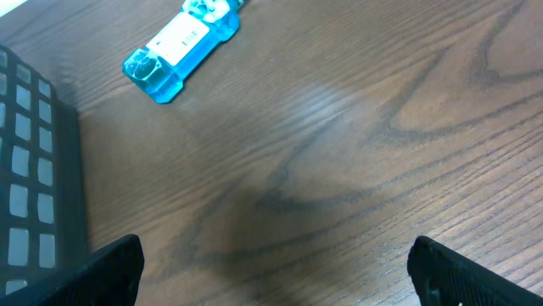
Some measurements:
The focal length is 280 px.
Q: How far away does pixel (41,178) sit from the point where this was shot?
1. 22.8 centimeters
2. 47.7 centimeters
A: 1.
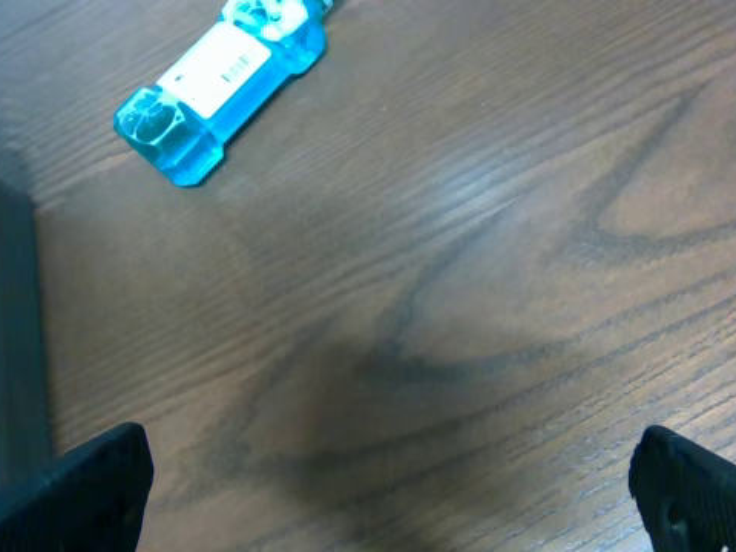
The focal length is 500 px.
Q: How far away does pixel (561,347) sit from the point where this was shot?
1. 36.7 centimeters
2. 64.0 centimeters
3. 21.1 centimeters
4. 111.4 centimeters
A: 3.
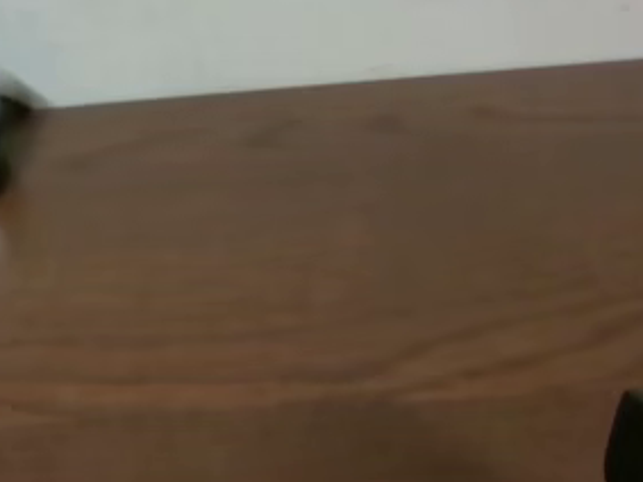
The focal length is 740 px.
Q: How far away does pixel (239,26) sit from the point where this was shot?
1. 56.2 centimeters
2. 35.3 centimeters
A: 1.
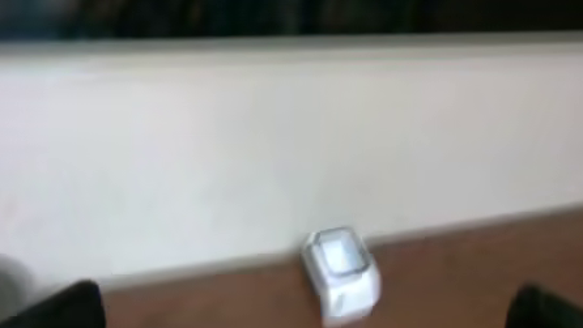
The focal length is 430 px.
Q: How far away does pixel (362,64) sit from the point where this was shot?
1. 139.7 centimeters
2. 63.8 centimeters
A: 2.
